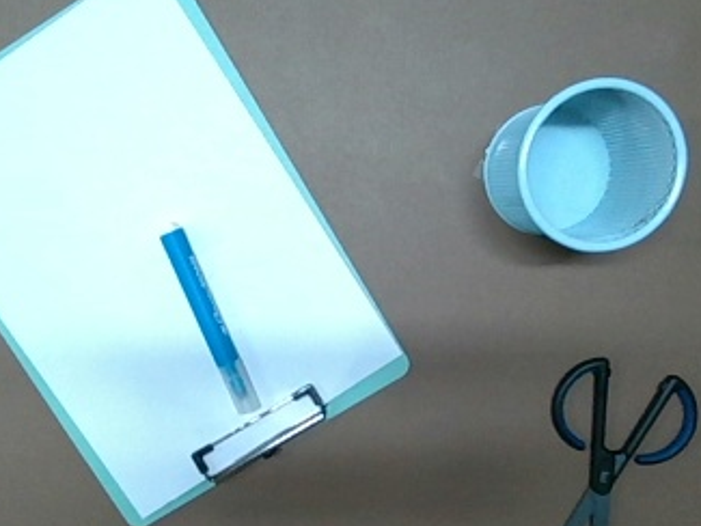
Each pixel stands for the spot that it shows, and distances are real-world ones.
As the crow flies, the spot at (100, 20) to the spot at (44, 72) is 4.8 cm.
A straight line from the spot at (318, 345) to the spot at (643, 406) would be 22.4 cm long.
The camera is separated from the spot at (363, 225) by 55.0 cm.
